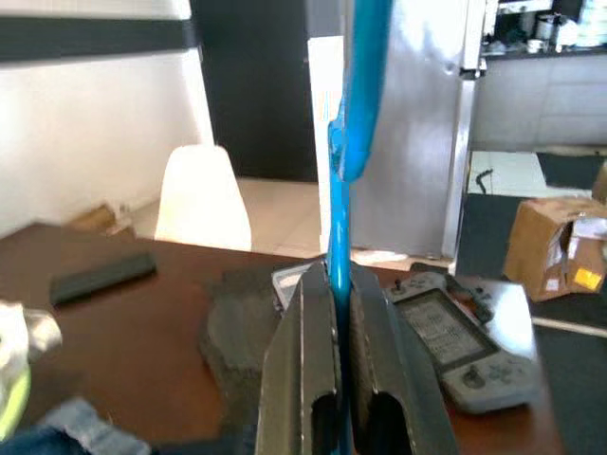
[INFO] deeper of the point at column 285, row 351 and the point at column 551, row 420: The point at column 551, row 420
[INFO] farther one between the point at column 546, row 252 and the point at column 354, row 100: The point at column 546, row 252
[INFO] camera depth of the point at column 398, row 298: 0.481 m
